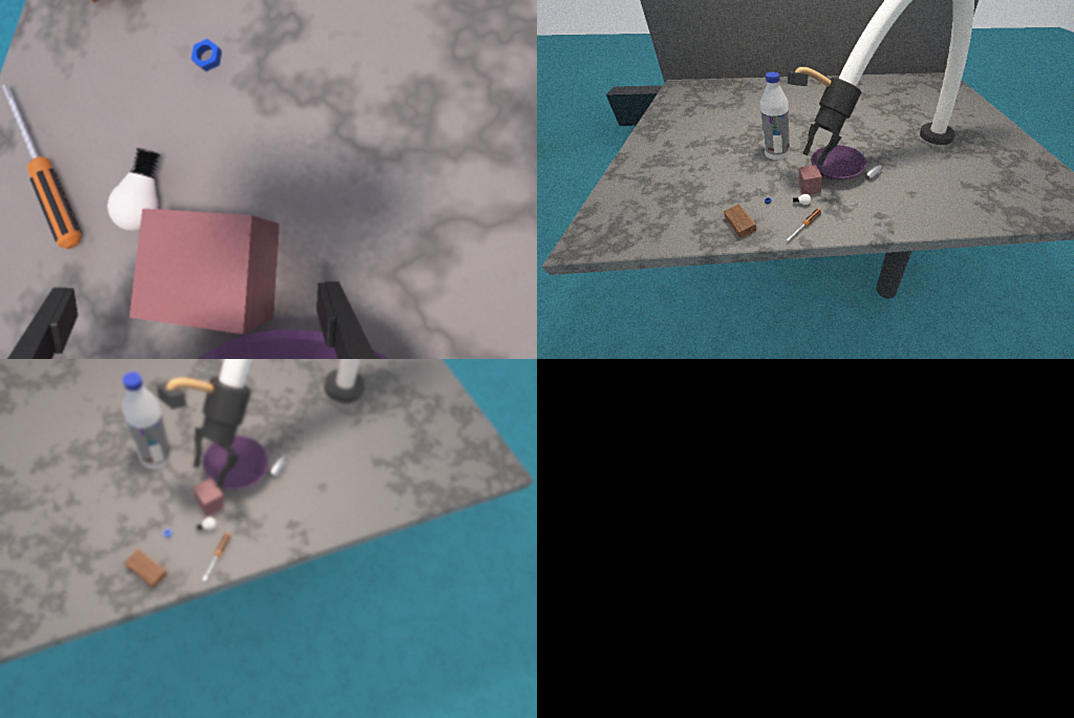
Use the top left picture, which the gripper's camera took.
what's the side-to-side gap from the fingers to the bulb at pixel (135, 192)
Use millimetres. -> left: 31 millimetres
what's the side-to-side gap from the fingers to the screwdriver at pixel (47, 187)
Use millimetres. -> left: 79 millimetres
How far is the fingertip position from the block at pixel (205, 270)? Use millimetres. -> 25 millimetres
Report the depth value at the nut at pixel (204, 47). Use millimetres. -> 237 millimetres
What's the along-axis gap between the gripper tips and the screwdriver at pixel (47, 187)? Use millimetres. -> 97 millimetres
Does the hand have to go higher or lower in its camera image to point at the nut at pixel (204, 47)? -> up
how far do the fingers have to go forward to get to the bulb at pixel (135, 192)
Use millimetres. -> 73 millimetres
